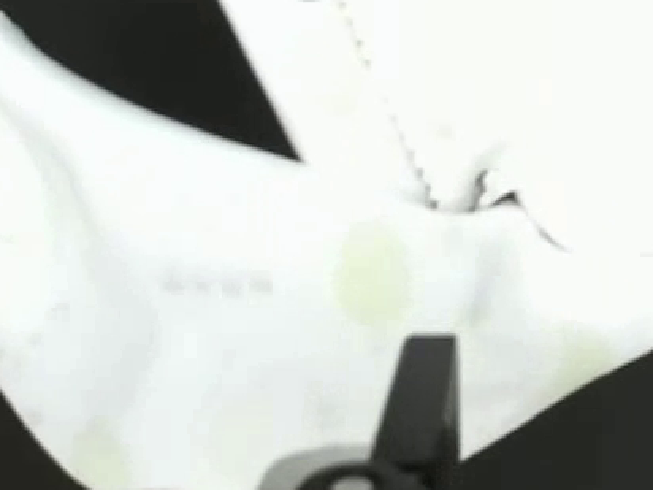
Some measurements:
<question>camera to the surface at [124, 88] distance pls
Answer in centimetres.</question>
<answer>About 43.4 centimetres from the camera.</answer>
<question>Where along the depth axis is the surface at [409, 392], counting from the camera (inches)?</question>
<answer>Depth: 5.5 inches.</answer>
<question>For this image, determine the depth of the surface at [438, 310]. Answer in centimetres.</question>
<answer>19.2 centimetres.</answer>
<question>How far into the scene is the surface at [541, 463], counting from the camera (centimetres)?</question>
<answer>Around 47.2 centimetres.</answer>
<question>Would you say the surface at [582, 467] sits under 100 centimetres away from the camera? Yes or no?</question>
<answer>yes</answer>
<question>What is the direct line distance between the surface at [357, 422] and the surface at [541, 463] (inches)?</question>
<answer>Approximately 11.5 inches.</answer>
